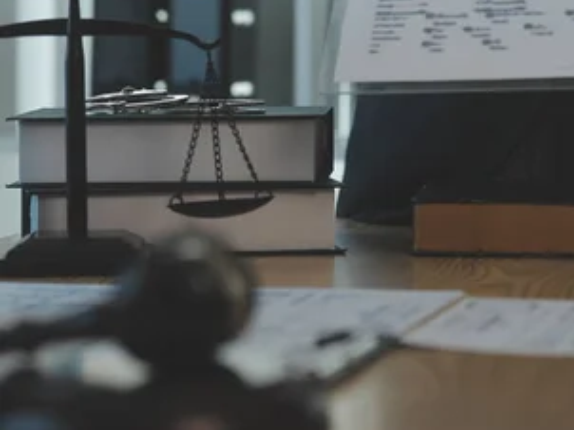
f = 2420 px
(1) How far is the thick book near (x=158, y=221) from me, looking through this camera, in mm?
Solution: Around 1686 millimeters.
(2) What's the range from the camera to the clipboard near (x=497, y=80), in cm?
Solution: About 158.3 centimeters from the camera.
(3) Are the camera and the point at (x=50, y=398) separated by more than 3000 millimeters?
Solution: No.
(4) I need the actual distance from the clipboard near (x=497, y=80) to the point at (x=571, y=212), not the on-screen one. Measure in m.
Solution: Roughly 0.138 meters in a straight line.
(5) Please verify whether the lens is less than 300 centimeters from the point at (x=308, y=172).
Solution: Yes.
